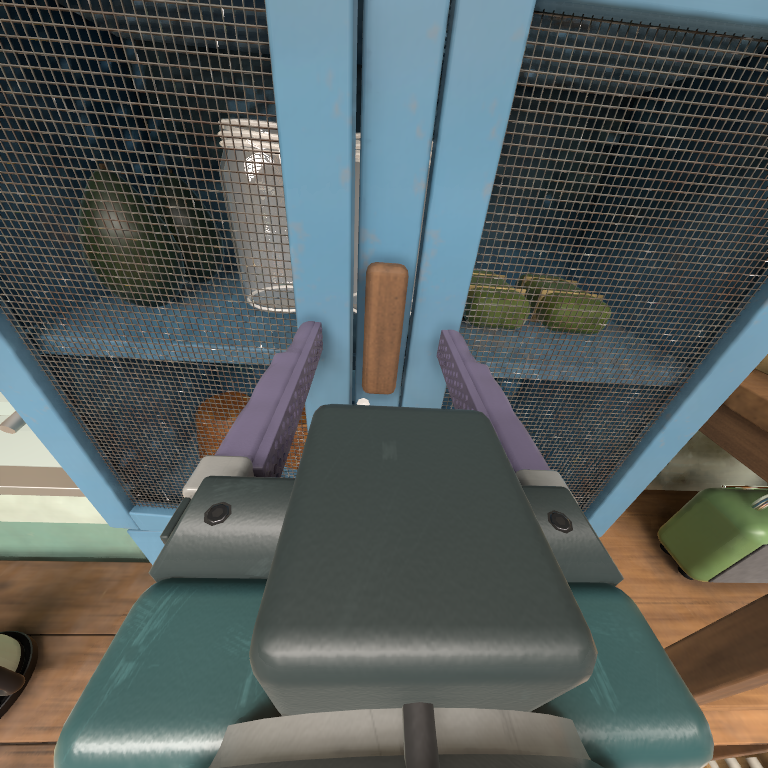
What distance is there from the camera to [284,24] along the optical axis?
0.100 meters

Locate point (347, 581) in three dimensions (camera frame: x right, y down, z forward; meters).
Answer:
(-0.004, 0.019, 0.028)

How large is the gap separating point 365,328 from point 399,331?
1.9cm

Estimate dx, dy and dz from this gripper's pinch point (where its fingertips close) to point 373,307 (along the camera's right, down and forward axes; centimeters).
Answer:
(-0.4, -1.5, -1.2)

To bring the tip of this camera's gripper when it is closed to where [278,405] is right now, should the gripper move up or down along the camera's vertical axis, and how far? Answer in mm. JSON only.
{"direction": "down", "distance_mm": 33}

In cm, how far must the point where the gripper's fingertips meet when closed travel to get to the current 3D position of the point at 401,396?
6.1

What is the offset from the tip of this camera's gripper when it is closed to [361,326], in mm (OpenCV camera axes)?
(-12, -9, 11)

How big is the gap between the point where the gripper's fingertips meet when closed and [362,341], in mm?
21

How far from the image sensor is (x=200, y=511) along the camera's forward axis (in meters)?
0.056

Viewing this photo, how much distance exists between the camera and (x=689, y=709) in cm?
3.8

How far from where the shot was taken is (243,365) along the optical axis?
1.494 ft

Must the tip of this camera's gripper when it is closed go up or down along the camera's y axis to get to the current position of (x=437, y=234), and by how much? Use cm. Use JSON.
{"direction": "up", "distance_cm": 5.1}

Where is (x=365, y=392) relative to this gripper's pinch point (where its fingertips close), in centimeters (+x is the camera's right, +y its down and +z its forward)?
(-1.0, 3.1, 2.2)

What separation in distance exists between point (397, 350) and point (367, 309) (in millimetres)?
30

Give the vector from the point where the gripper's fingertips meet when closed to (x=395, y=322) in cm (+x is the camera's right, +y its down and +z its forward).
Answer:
(0.8, -0.8, -0.7)

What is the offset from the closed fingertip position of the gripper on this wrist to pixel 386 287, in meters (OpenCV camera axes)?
(0.003, -0.024, -0.017)

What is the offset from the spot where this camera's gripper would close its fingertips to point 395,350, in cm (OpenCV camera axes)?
(0.8, 0.6, 0.3)

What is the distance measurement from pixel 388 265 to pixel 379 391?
75mm

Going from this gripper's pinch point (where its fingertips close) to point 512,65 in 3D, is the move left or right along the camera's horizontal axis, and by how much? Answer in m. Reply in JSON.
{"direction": "right", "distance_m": 0.053}

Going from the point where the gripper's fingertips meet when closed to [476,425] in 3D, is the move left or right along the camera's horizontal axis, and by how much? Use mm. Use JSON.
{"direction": "right", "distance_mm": 17}
